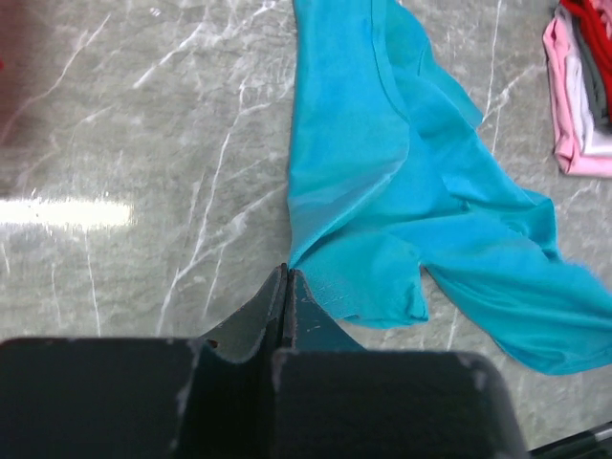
dist the surface at [207, 34] to the surface at [56, 301] ... 238 mm
the surface at [234, 153] z distance from camera ... 314 mm
depth of the surface at [56, 301] ... 253 mm
the surface at [191, 33] range from camera ... 306 mm
less depth (the surface at [400, 121] vs the surface at [207, 34]) ... the surface at [207, 34]
the surface at [191, 33] to the surface at [246, 171] dist ... 121 mm
